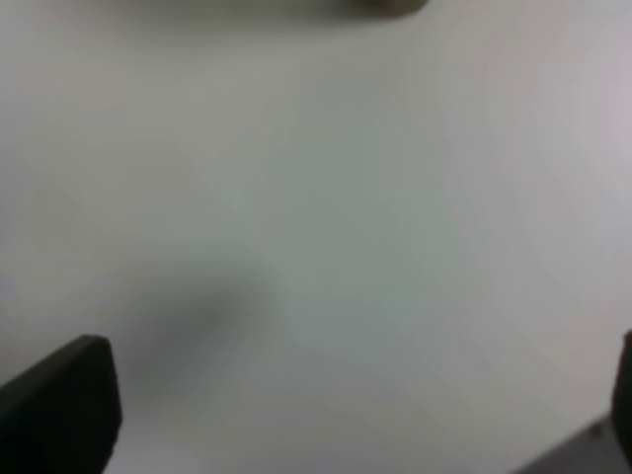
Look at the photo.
Taking depth into account, the spot at x=453, y=287 and the spot at x=379, y=318 are 33 mm apart.
By my estimate, the spot at x=194, y=212 is 221 mm from the camera.
The spot at x=442, y=255 lies at roughly 235 mm from the camera.
The range from the camera to the spot at x=299, y=253 is 226 mm.
Going straight from the spot at x=194, y=212 to the spot at x=372, y=145 covers 71 mm.
The spot at x=527, y=104 appears at a camera distance of 236 mm.
The spot at x=372, y=145 lies at roughly 225 mm from the camera.
The camera sees the spot at x=453, y=287 at a depth of 241 mm.
